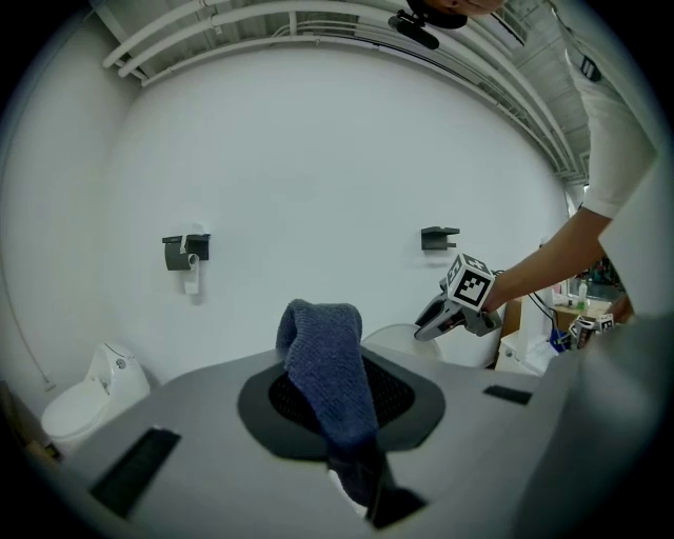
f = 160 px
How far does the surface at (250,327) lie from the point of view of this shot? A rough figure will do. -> Its depth is about 61 cm.
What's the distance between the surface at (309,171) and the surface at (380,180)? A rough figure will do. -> It comes to 32 cm.
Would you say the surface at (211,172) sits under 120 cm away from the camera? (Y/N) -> Y.
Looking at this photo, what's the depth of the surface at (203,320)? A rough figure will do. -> Looks like 57 cm.
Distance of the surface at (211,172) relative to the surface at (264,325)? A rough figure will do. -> Best guess: 72 cm.
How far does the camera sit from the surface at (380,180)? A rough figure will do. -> Its depth is about 65 cm.
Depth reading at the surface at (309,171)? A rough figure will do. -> I'd estimate 60 cm.
